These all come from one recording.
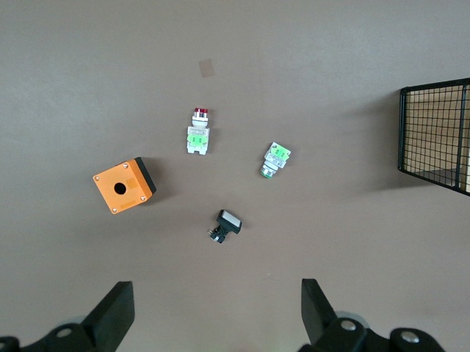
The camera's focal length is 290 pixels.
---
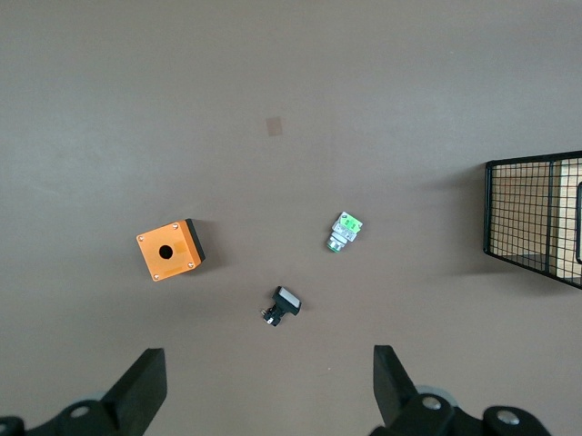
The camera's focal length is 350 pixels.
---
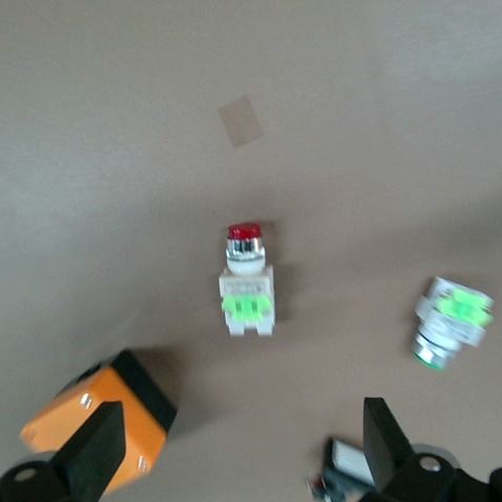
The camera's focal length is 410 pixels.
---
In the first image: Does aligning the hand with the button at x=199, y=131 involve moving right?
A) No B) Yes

A

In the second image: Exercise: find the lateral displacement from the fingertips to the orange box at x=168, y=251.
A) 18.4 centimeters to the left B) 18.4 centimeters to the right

A

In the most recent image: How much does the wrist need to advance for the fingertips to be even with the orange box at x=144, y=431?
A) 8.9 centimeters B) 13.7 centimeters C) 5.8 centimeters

B

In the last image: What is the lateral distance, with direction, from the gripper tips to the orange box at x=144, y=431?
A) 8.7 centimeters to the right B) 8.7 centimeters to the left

B

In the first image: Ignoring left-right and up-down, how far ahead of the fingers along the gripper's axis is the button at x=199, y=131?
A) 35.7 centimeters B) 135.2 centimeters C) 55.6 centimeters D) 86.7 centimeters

A

